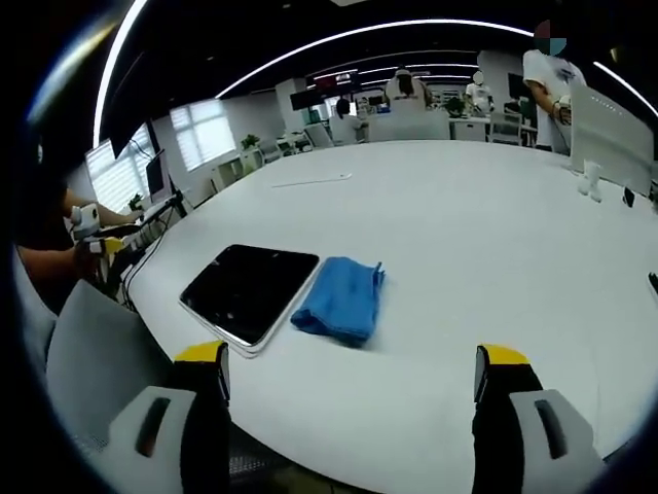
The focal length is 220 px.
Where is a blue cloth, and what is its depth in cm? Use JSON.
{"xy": [340, 300], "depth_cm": 20.7}
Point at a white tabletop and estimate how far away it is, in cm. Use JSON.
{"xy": [494, 257], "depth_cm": 22.9}
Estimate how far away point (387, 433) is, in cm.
11.3
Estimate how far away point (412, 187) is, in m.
0.456
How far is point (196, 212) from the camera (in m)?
0.785
